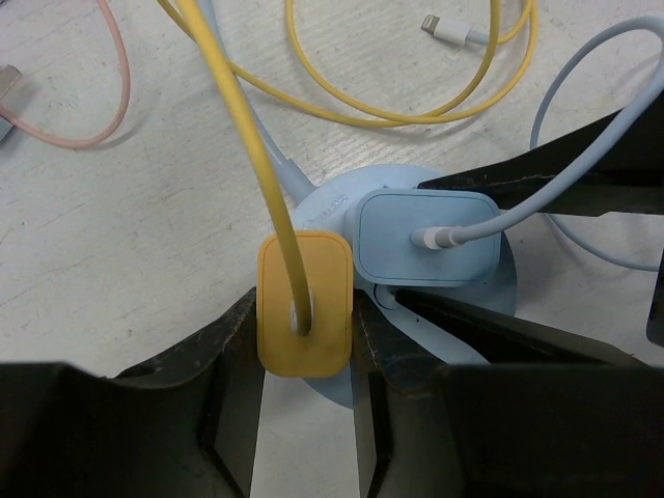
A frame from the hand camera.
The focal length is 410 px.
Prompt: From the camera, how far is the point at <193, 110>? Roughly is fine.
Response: 18 centimeters

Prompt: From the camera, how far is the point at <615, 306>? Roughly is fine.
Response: 19 centimeters

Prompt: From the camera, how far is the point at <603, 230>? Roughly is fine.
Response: 19 centimeters

